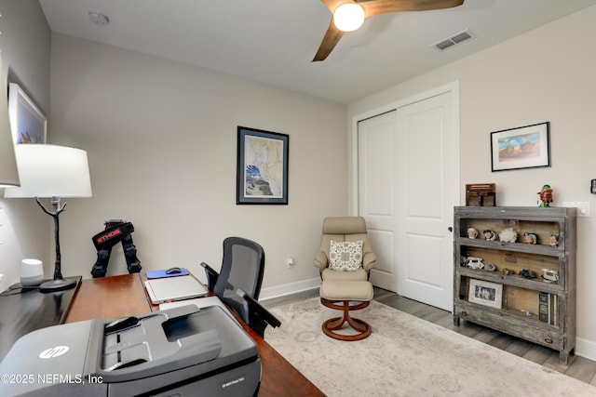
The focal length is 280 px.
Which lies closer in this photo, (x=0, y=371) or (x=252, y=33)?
(x=0, y=371)

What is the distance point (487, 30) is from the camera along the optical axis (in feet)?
8.16

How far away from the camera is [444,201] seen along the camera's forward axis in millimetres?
3150

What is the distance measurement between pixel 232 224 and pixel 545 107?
10.6 ft

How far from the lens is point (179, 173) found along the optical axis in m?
2.99

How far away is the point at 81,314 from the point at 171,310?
0.69m

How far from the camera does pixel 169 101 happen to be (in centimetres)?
295

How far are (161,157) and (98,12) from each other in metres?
1.26

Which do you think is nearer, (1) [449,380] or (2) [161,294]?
(2) [161,294]

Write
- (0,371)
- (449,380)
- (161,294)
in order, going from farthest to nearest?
1. (449,380)
2. (161,294)
3. (0,371)

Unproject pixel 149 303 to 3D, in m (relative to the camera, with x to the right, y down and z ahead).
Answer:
(-0.68, 0.48, 1.30)

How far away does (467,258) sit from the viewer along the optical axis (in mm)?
2814

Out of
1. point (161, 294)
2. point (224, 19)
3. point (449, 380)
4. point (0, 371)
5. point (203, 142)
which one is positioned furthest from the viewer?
point (203, 142)

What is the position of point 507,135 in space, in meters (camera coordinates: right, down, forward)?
(1.98, -0.60, 2.66)

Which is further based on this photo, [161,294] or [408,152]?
[408,152]

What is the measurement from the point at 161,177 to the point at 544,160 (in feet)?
11.7

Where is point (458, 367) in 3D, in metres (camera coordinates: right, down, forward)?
(1.16, 1.23, 2.04)

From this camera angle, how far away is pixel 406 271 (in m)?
3.54

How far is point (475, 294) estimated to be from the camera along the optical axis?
2693mm

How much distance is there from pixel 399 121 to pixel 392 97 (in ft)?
1.14

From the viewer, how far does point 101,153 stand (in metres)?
2.61

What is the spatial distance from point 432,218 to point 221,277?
2558 millimetres

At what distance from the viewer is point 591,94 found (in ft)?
7.23
